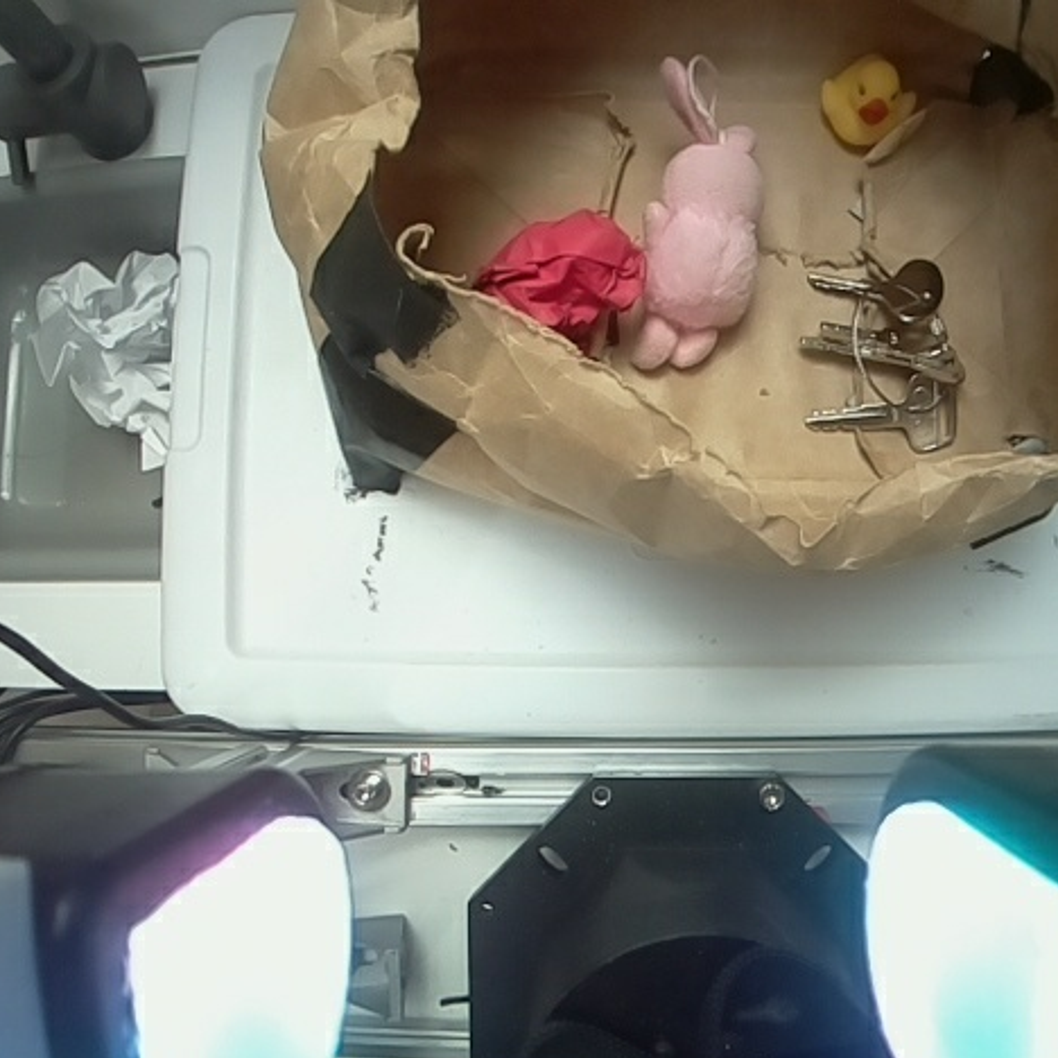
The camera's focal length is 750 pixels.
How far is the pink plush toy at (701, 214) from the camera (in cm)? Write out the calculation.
Actual size: about 3.8 cm
Endpoints: (647, 210), (756, 219)
Size in the image = sqrt((756 - 647)^2 + (219 - 210)^2) = 109 px
Depth = focal length * actual size / size in the image = 750 * 3.8 / 109 = 26.1 cm
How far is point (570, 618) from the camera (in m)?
0.283
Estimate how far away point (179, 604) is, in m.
0.285
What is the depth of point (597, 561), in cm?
28.4
